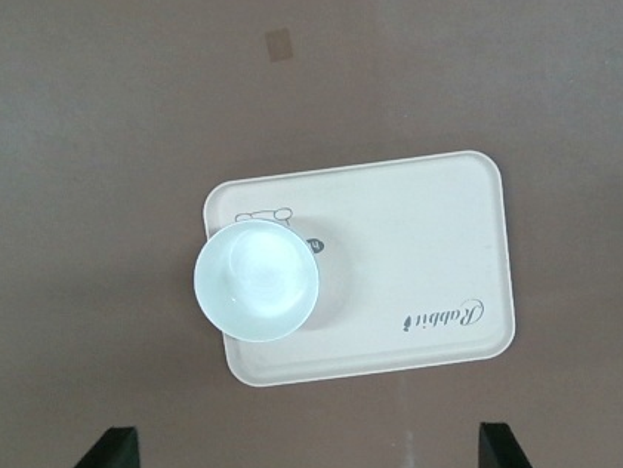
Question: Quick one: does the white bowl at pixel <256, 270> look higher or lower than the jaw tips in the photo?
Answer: Higher

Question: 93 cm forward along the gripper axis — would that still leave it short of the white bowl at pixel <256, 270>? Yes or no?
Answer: No

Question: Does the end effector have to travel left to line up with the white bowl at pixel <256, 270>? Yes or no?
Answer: Yes

